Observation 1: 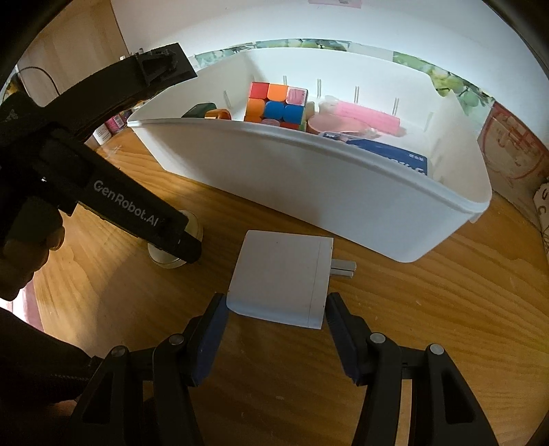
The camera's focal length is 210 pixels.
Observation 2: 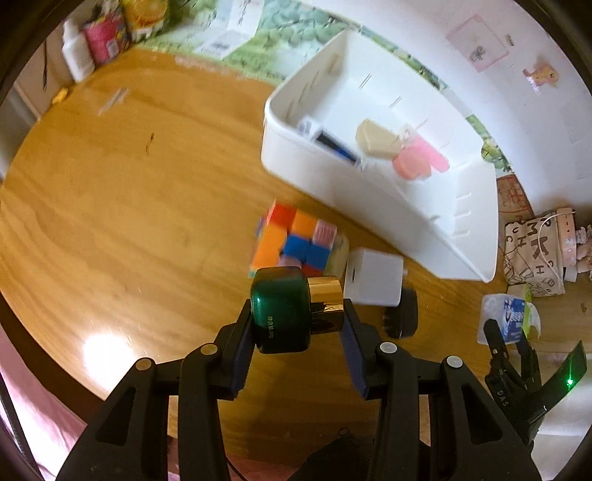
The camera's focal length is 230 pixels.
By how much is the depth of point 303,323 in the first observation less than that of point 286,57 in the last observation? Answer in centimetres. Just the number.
15.9
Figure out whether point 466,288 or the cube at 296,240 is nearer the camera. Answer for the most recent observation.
cube at 296,240
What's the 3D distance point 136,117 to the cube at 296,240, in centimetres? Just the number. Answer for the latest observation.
24.4
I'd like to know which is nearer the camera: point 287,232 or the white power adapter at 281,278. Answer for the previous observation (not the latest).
white power adapter at 281,278
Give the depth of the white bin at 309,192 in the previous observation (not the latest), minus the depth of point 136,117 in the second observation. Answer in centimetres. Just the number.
-6.4
